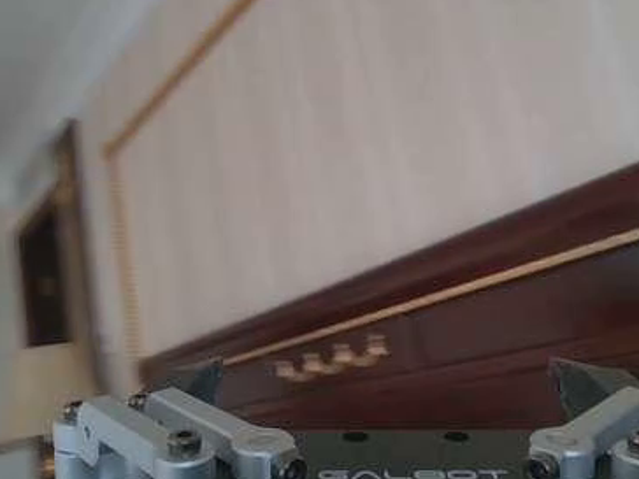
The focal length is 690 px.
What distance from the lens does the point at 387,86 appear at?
133.6 cm

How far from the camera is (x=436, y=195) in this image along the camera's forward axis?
124.2cm

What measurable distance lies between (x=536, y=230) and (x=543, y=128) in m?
0.174

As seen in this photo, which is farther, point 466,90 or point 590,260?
point 466,90

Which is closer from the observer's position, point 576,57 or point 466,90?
point 576,57

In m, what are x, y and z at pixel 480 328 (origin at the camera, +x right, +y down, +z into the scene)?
(0.258, 0.143, 1.094)

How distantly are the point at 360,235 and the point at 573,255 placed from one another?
0.550m

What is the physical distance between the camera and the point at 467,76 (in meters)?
1.169

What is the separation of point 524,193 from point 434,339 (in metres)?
0.293

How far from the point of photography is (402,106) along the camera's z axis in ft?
4.274

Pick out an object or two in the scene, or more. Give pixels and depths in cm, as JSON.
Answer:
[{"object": "dark headboard", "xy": [592, 316], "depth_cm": 92.6}]

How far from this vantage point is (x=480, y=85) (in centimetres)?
114.9

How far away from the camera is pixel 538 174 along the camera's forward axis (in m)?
1.061

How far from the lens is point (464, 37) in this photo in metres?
1.167

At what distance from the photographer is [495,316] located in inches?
41.93

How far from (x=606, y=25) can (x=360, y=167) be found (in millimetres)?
592

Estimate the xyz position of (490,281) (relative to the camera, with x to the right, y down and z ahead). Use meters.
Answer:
(0.269, 0.066, 1.070)
